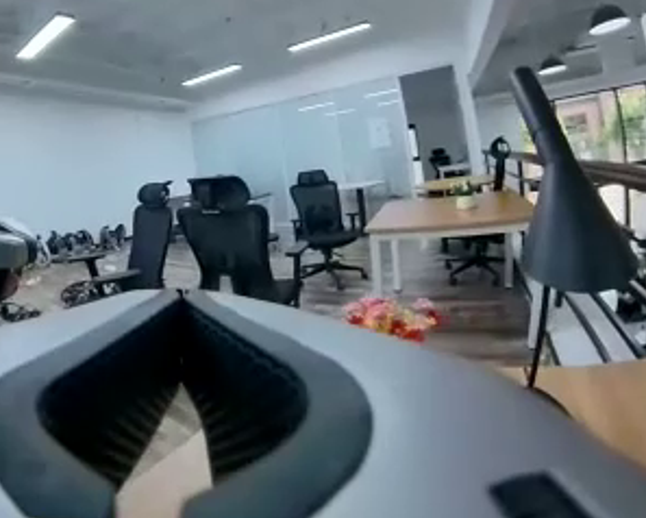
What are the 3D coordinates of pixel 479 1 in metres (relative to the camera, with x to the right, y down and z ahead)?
(1.679, -2.143, 2.560)

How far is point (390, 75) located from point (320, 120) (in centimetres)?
132.5

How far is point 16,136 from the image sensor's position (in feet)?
10.038

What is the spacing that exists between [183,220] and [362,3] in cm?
492.4

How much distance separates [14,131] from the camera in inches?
118.64

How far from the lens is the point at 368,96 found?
5016 millimetres

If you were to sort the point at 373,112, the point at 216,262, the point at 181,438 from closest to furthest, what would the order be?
the point at 181,438 < the point at 216,262 < the point at 373,112

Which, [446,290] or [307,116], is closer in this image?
[446,290]

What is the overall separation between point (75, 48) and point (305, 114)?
3994 mm

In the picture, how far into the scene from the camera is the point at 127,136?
4.927m

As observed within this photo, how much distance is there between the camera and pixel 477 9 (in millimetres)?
2777

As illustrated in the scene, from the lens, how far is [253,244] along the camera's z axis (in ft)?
5.381

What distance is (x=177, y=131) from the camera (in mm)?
6019

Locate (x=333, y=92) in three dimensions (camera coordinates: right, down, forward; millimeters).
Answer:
(313, -2603, 5034)

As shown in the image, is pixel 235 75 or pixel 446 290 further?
pixel 235 75

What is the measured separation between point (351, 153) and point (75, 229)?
15.238ft

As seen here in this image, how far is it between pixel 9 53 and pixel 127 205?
10.917 feet

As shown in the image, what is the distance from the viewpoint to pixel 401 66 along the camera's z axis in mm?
4733

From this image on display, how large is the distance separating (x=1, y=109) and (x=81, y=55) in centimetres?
155.4

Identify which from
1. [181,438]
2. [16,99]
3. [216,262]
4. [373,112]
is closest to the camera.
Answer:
[181,438]

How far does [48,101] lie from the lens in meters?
3.410

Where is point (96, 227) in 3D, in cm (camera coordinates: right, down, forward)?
(-362.0, -29.5, 461.2)

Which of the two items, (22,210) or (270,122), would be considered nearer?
(22,210)
